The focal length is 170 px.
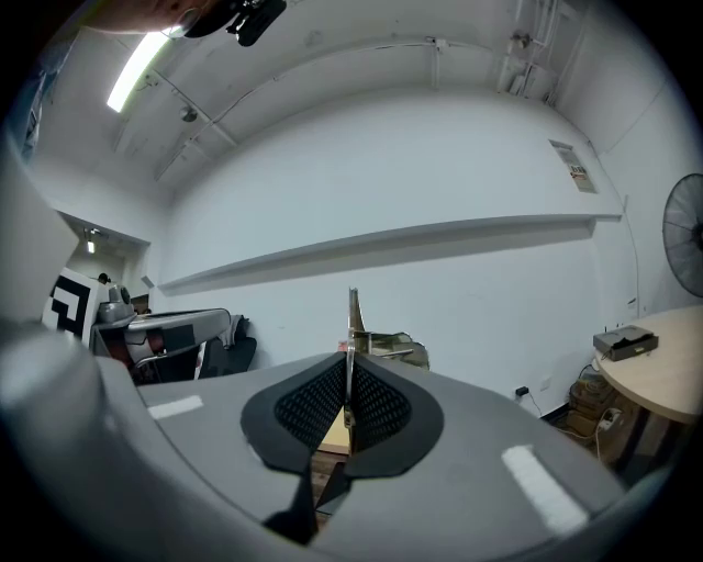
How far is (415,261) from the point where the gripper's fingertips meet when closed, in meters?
0.95

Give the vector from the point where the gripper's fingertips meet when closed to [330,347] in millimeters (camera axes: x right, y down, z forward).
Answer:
(-135, 397, 887)

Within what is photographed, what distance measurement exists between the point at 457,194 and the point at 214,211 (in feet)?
6.76

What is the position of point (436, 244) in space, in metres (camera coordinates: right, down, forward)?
(0.521, -0.199, 0.953)

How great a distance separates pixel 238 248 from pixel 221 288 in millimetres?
526

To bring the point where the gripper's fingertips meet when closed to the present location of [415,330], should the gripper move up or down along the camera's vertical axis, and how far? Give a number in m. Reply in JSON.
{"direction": "down", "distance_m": 0.263}

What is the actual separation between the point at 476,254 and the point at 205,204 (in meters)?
2.55

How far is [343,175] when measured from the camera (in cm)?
100.2

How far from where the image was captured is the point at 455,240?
927mm

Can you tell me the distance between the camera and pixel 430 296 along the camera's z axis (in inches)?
35.91

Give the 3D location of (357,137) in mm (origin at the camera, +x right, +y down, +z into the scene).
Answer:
(38, -1055, 1044)

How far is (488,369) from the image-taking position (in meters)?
0.75

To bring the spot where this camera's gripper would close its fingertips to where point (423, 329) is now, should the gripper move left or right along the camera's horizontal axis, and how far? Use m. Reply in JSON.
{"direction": "right", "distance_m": 0.416}

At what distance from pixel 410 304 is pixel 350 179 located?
865 millimetres

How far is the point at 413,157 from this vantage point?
2.978 feet

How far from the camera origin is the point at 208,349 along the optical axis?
0.99 m

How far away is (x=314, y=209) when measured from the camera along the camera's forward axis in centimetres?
100.1

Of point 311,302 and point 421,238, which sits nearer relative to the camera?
point 421,238

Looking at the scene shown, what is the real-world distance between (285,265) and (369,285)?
0.64 metres

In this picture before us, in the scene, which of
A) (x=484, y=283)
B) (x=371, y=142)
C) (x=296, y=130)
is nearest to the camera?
(x=484, y=283)

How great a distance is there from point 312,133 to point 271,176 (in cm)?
53.5

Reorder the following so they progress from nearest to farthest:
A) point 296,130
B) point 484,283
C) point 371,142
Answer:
point 484,283 → point 371,142 → point 296,130

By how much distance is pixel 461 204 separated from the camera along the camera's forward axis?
787 millimetres

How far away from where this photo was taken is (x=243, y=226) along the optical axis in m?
1.15

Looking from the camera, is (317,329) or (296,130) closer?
(317,329)

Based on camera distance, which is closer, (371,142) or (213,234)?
(371,142)

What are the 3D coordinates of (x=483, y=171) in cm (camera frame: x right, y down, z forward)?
(83.2, -66.3, 78.1)
